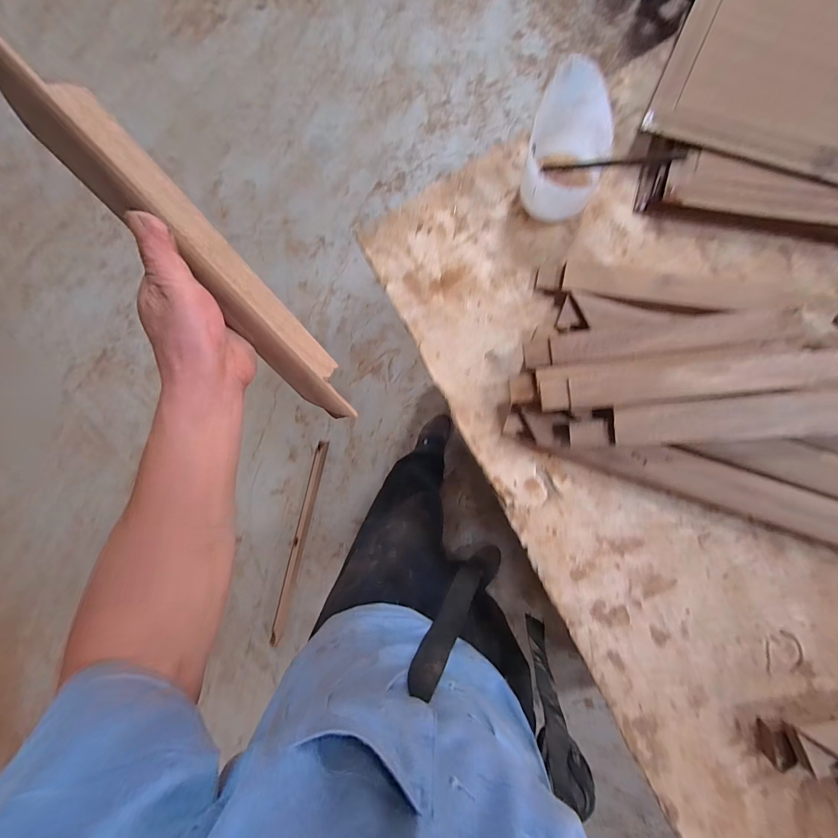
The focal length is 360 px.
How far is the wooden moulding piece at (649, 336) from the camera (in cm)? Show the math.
Edge pixels: (524, 354), (806, 319)
Physical size ≈ 33.5 cm
Size in the image = √((806 - 524)² + (354 - 319)²) = 284 px
Distance from the camera = focal length × physical size / size in the image = 360 × 33.5 / 284 = 42.5 cm
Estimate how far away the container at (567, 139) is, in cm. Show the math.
Edge pixels: (585, 55), (548, 223)
Physical size ≈ 20.6 cm
Size in the image = √((585 - 548)² + (223 - 55)²) = 172 px
Distance from the camera = focal length × physical size / size in the image = 360 × 20.6 / 172 = 43.1 cm
